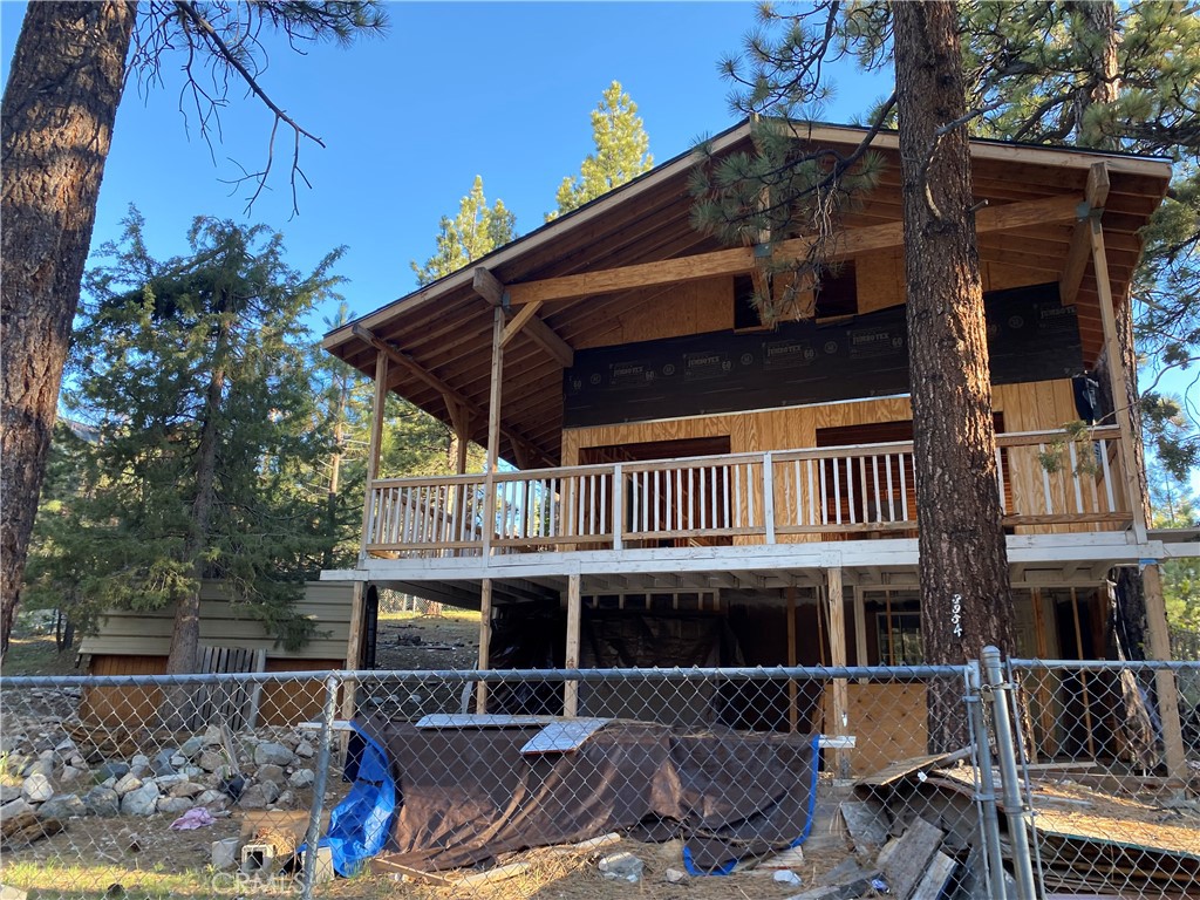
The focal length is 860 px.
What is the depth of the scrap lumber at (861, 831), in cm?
469.5
